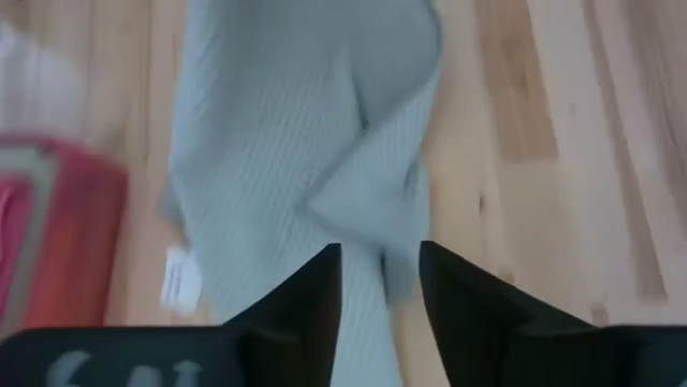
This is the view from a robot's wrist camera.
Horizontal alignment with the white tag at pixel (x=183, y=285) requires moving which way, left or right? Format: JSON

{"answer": "left"}

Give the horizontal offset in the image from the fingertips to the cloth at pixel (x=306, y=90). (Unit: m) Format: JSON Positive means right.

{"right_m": -0.044}

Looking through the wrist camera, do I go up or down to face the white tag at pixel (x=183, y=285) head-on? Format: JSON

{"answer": "down"}

